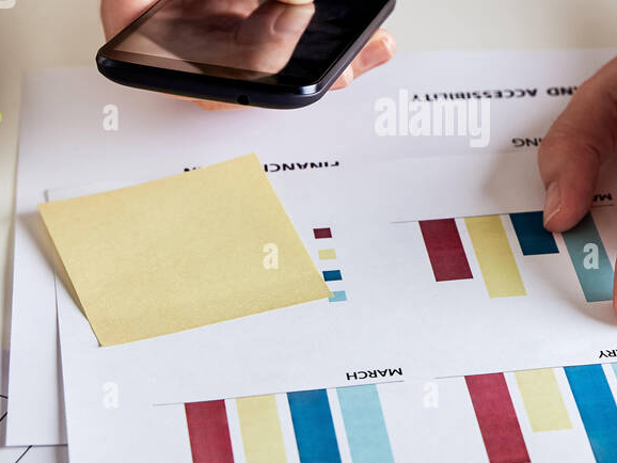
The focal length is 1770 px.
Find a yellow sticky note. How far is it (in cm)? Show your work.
Pixel: (183, 252)
Endpoints: (61, 257), (305, 245)
Size in pixels = √((305 - 61)² + (257 - 245)²) = 244 px
Real size ≈ 7.7 cm
Distance from the camera = focal length · real size / size in pixels = 1770 · 7.7 / 244 = 55.9 cm
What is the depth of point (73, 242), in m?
0.560
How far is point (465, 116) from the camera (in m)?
0.630
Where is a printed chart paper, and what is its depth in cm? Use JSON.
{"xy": [543, 392], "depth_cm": 51.7}
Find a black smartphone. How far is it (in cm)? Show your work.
Pixel: (246, 37)
Endpoints: (95, 57), (392, 10)
Size in pixels = √((392 - 95)² + (57 - 10)²) = 301 px
Real size ≈ 10.1 cm
Distance from the camera = focal length · real size / size in pixels = 1770 · 10.1 / 301 = 59.4 cm
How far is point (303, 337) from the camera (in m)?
0.532
